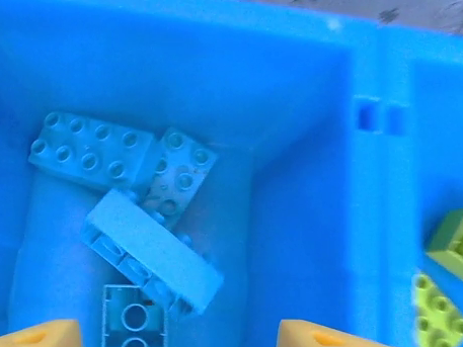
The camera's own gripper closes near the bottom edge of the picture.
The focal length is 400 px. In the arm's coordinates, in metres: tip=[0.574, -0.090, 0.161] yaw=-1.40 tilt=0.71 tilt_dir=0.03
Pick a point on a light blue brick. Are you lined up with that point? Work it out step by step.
Light blue brick: at (97, 154)
Where the gripper would land if it went straight down: (153, 318)
Gap right in the image ≈ -0.029 m
Gap up in the image ≈ 0.079 m
Image right, in the arm's axes = (cos(yaw), sin(yaw)) = (cos(-1.40), sin(-1.40)) = (0.170, -0.985)
Image up, in the arm's axes = (-sin(yaw), cos(yaw)) = (0.985, 0.170)
Move = gap right × image right + gap up × image up = -0.029 × (0.170, -0.985) + 0.079 × (0.985, 0.170) = (0.073, 0.042) m
Target = tip + move = (0.574, -0.090) + (0.073, 0.042) = (0.647, -0.048) m
Length of the move = √(0.073² + 0.042²) = 0.084 m
Lined up (within 0.02 m)? 0.084 ≥ 0.02, so no
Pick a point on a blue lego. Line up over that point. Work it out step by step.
Blue lego: at (158, 262)
Where the gripper would land if it went straight down: (153, 318)
Gap right in the image ≈ 0.000 m
Gap up in the image ≈ 0.025 m
Image right, in the arm's axes = (cos(yaw), sin(yaw)) = (cos(-1.40), sin(-1.40)) = (0.170, -0.985)
Image up, in the arm's axes = (-sin(yaw), cos(yaw)) = (0.985, 0.170)
Move = gap right × image right + gap up × image up = 0.000 × (0.170, -0.985) + 0.025 × (0.985, 0.170) = (0.025, 0.004) m
Target = tip + move = (0.574, -0.090) + (0.025, 0.004) = (0.599, -0.086) m
Length of the move = √(0.025² + 0.004²) = 0.025 m
Lined up already (within 0.02 m)? 0.025 ≥ 0.02, so no
